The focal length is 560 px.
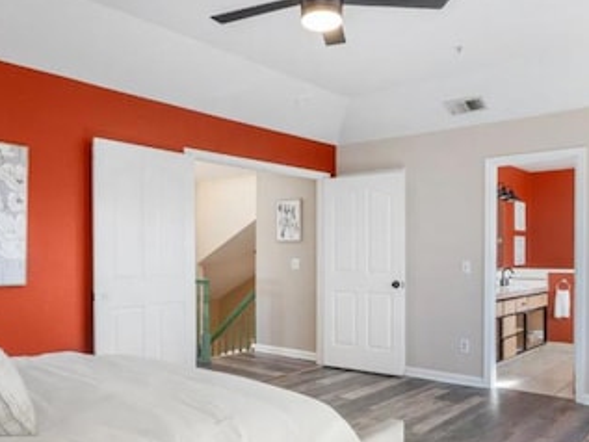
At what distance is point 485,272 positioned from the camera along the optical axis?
5.23 m

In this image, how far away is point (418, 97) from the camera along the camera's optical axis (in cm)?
545

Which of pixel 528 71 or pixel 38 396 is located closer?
pixel 38 396

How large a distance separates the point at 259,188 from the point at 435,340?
287 cm

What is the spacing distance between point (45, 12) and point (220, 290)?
612 centimetres

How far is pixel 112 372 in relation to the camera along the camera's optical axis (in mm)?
2350

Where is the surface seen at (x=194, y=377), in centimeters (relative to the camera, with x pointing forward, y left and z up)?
(226, 42, -65)

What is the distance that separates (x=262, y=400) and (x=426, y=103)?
13.6 feet

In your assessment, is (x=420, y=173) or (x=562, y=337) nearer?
(x=420, y=173)

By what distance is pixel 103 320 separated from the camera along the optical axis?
4010 millimetres

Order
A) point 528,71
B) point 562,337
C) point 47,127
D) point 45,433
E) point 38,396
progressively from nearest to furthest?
point 45,433
point 38,396
point 47,127
point 528,71
point 562,337

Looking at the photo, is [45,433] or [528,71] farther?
[528,71]

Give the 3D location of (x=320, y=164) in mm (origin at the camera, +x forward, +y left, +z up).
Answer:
(6219, -286, 603)

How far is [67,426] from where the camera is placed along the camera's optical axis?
164 cm

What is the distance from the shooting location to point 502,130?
17.2ft

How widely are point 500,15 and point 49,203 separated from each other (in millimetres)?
3319

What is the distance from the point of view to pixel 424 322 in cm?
560

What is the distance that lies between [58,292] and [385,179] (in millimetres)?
3360

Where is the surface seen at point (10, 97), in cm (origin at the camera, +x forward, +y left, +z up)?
(374, 188, 80)

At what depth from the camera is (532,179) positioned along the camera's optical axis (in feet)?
28.3

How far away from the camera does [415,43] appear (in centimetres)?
434

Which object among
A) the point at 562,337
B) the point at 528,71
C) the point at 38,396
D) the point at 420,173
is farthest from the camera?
the point at 562,337

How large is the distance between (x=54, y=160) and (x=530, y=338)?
6253mm
